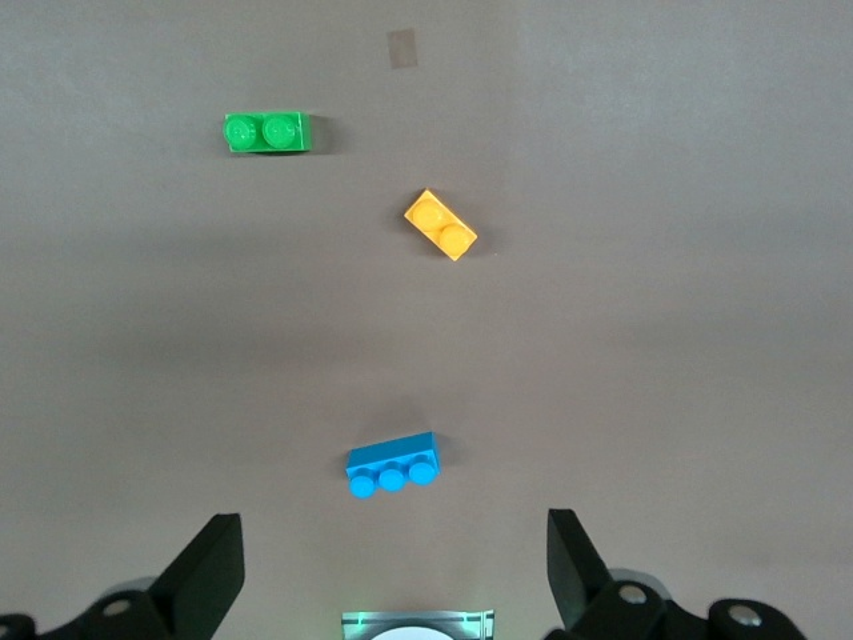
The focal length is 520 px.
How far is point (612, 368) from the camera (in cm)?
55.0
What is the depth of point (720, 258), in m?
0.513
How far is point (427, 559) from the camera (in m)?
0.628
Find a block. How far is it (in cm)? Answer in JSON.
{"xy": [428, 214], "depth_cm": 45.5}
